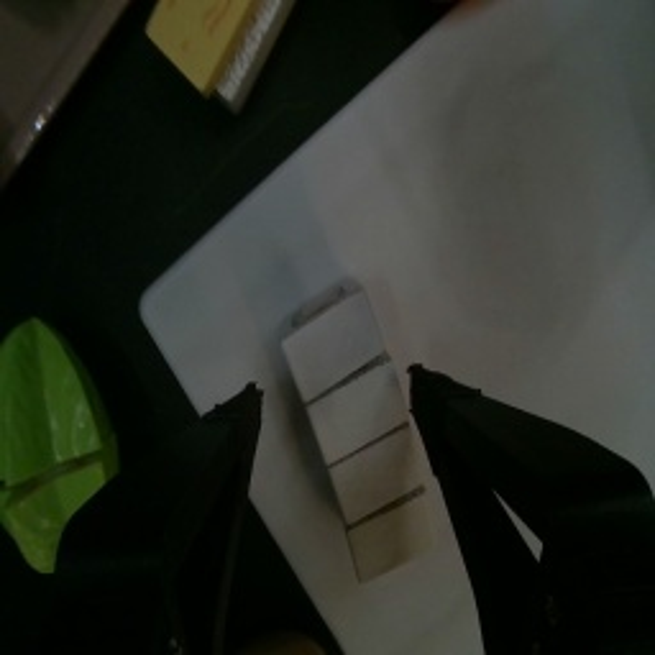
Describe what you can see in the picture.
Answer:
Two dark gripper fingers are on either side of a white block with cuts across it, lying on a white board, with a green object and a yellow object on the dark surface nearby.
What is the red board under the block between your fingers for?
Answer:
The board is white, not red.
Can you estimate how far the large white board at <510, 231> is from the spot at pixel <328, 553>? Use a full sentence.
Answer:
The distance from the spot at pixel <328, 553> to the large white board at <510, 231> is 146 mm.
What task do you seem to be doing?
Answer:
Reaching for a sliced white block
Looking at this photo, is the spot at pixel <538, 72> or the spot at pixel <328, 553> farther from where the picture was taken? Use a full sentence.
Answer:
For the spot at pixel <538, 72> versus the spot at pixel <328, 553>, the deeper object is the spot at pixel <328, 553>.
